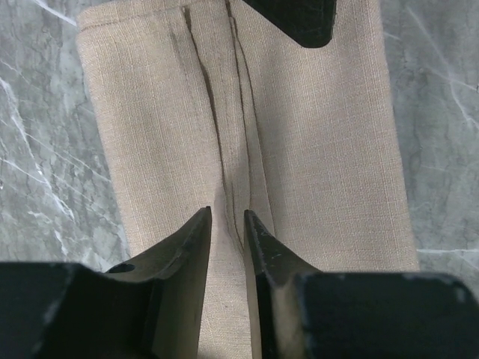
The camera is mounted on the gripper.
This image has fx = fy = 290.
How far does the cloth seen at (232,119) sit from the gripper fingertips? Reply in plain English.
Approximately 53 millimetres.
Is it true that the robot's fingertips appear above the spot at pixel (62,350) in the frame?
Yes.
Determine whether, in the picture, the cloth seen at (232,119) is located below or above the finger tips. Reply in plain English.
The cloth seen at (232,119) appears above the finger tips in the picture.
